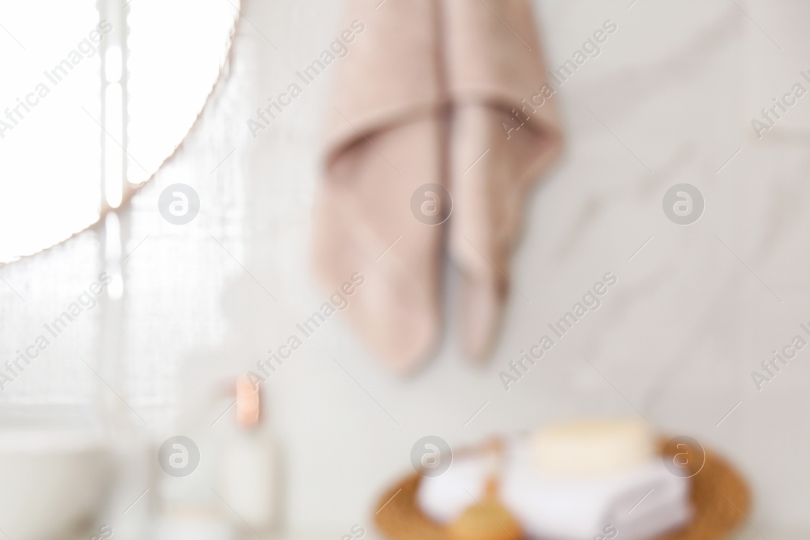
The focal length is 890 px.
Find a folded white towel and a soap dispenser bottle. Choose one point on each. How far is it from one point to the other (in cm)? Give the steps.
Folded white towel: at (594, 503), depth ≈ 79.5 cm
Soap dispenser bottle: at (250, 463), depth ≈ 100.4 cm
Offset in the image plane ≈ 32.0 cm
Depth offset = 100.4 - 79.5 = 20.9 cm
Distance = √(offset in the image plane² + depth offset²) = √(32.0² + 20.9²) = 38.2 cm
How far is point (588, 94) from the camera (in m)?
1.07
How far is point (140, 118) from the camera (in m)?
1.08
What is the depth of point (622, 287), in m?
1.07
